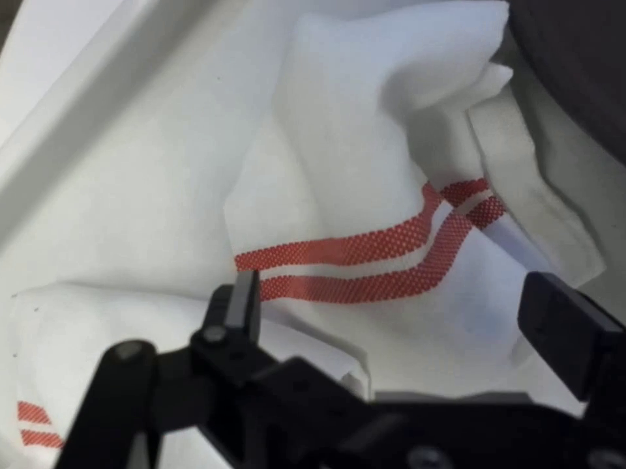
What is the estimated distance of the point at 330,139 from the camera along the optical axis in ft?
0.510

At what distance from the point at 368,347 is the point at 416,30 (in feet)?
0.357

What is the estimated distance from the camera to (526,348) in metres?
0.179

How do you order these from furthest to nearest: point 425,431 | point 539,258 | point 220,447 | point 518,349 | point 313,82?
point 539,258 > point 518,349 > point 313,82 > point 220,447 > point 425,431

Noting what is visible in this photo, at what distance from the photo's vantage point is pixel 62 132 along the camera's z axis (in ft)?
0.665

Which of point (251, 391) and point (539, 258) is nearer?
point (251, 391)

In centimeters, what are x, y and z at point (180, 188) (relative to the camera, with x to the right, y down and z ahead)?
(-6.3, -2.2, 22.5)

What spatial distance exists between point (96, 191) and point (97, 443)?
0.170m

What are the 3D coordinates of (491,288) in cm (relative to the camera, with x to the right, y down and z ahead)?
(6.2, 1.9, 16.9)

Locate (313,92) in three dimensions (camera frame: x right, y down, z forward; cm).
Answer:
(0.0, -4.6, 15.5)

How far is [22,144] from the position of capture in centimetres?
19.6

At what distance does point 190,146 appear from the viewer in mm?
224

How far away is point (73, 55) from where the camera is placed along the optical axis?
0.728ft

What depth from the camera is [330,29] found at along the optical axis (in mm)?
153

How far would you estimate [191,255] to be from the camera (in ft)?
0.743

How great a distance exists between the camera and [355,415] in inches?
3.30

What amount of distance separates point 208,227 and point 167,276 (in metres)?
0.031

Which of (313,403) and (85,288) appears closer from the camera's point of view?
(313,403)

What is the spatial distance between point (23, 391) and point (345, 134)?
0.190m

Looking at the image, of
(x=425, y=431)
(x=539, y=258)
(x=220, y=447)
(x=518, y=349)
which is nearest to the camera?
(x=425, y=431)

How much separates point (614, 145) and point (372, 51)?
9.0 centimetres

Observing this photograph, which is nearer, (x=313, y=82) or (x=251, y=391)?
(x=251, y=391)
